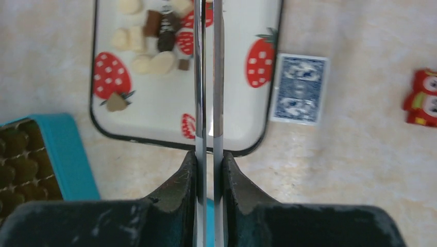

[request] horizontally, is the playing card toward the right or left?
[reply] Right
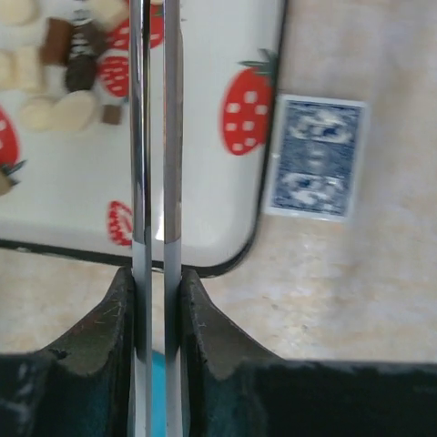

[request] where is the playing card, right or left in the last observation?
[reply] Right
